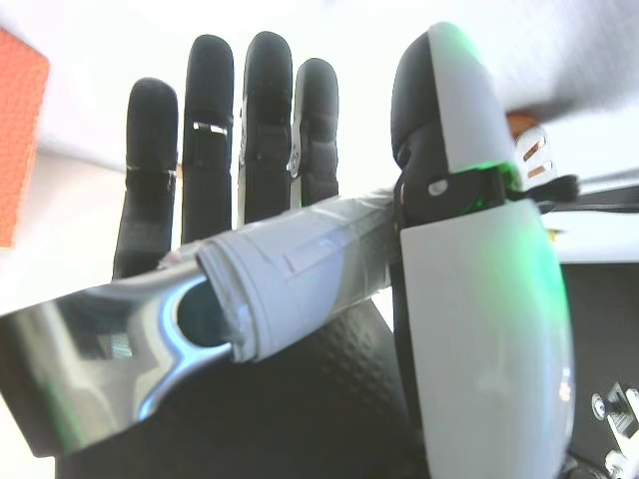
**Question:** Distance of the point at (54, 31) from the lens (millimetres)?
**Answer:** 138 millimetres

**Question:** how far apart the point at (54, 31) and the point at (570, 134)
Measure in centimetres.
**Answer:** 27.6 centimetres

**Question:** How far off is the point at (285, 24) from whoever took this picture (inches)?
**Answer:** 5.1 inches

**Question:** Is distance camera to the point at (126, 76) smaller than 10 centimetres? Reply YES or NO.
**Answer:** NO

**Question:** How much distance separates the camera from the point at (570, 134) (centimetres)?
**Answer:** 17.8 centimetres

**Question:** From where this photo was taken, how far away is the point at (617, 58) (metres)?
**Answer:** 0.123 metres

